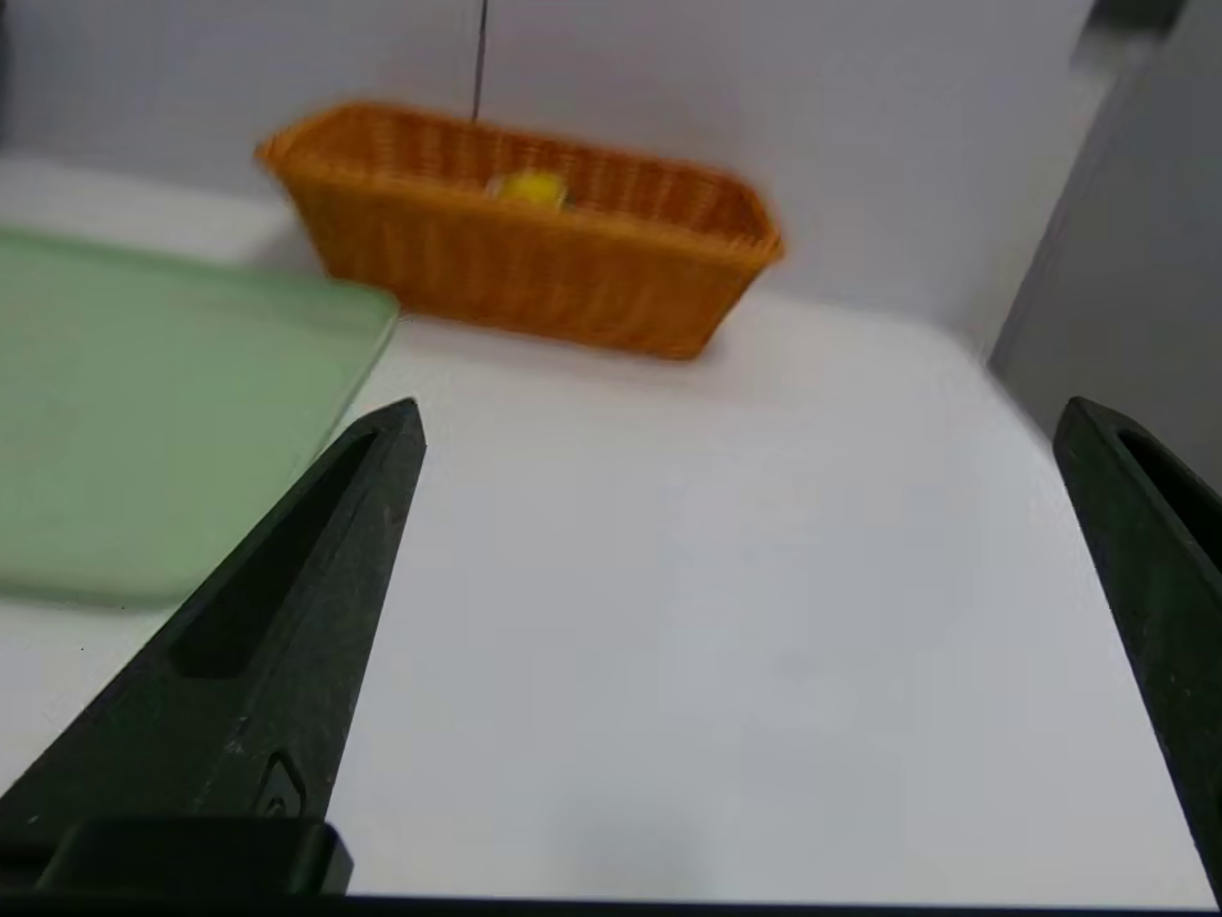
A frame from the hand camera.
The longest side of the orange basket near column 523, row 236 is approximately 252 millimeters.
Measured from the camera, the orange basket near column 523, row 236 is 437 millimeters away.
